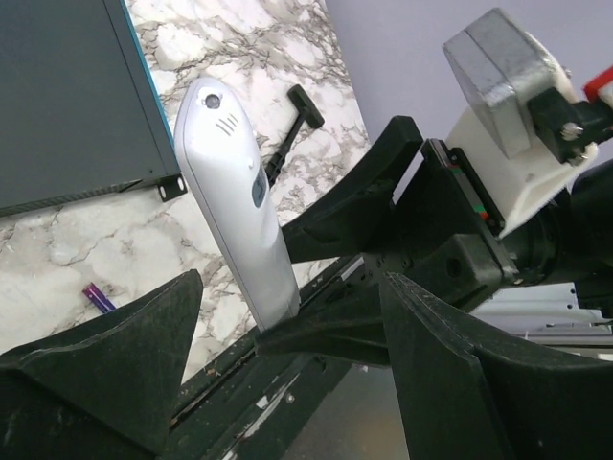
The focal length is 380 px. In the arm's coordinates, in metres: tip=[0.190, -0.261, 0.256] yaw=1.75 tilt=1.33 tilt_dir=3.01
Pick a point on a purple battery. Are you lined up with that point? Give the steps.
Purple battery: pixel (94, 294)
Spot straight below the gripper: (65, 316)
Offset right in the image ≈ 0.015 m
Offset up in the image ≈ 0.018 m
Image right, in the arm's axes = (cos(yaw), sin(yaw)) = (cos(1.75), sin(1.75)) = (-0.178, 0.984)
Image up, in the arm's axes = (-sin(yaw), cos(yaw)) = (-0.984, -0.178)
Move = offset right * image right + offset up * image up = 0.015 * (-0.178, 0.984) + 0.018 * (-0.984, -0.178) = (-0.020, 0.012) m
Goal = tip + move = (0.190, -0.261) + (-0.020, 0.012) = (0.170, -0.249) m
Length of the move = sqrt((-0.020)^2 + 0.012^2) = 0.023 m
Lined up (within 0.02 m)? 0.023 >= 0.02, so no
